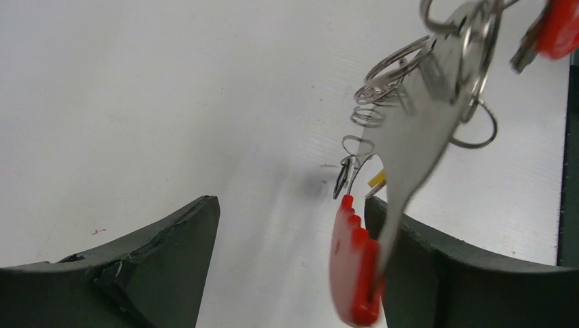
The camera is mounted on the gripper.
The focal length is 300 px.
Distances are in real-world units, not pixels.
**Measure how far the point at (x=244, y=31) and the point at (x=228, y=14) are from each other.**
about 2.9 centimeters

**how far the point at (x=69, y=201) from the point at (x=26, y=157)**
about 6.3 centimeters

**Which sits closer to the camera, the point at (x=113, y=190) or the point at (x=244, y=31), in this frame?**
the point at (x=113, y=190)

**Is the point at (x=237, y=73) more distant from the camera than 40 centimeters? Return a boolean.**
false

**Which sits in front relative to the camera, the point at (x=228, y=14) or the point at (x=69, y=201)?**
the point at (x=69, y=201)

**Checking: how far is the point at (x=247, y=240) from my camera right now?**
about 26.8 centimeters

